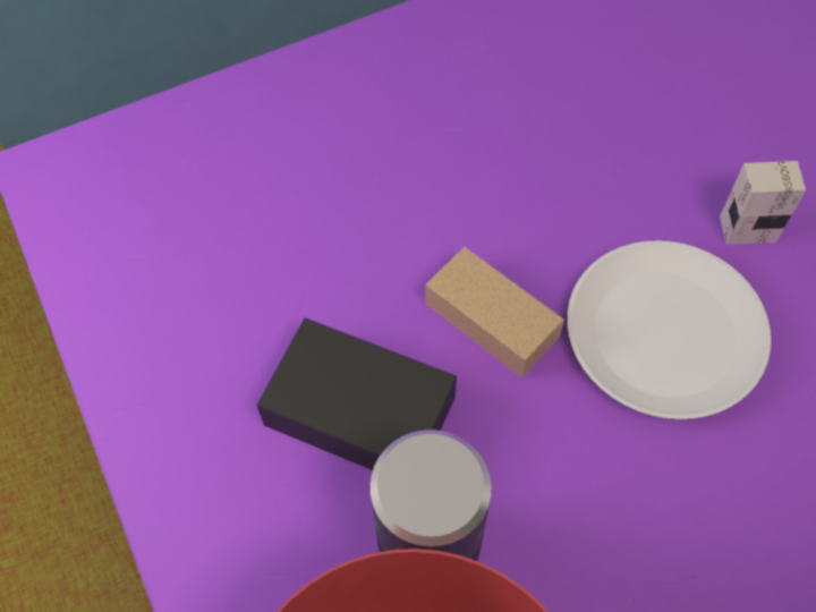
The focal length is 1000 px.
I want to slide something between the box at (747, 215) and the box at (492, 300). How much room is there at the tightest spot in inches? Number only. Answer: 6
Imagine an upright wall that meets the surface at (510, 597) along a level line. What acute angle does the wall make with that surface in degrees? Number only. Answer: 9
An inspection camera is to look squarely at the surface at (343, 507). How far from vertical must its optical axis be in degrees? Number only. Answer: 0
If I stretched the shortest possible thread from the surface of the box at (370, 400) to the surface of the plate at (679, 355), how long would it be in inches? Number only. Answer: 3
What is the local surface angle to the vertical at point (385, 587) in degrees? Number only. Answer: 9
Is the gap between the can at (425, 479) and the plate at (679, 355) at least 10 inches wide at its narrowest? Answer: no
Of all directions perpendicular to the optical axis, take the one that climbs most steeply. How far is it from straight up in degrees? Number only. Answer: 61
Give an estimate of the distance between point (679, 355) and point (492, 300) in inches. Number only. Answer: 5
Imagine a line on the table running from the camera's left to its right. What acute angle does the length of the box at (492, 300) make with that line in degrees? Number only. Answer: 42
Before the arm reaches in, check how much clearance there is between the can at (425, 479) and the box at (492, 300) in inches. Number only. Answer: 4
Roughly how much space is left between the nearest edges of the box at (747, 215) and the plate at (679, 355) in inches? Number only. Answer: 1
